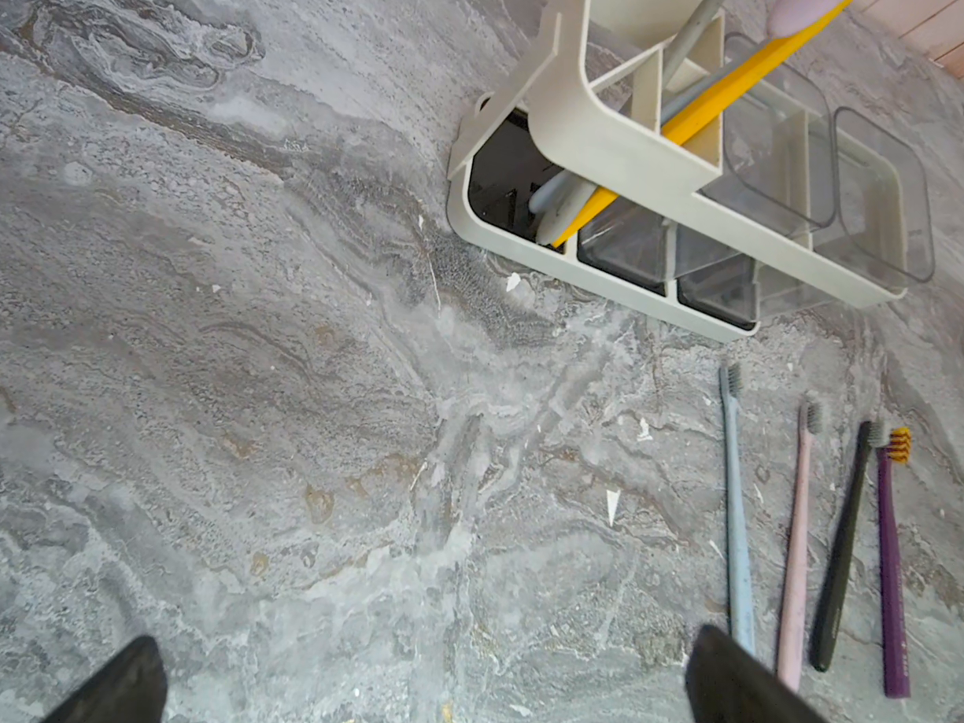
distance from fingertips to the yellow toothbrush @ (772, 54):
0.221 metres
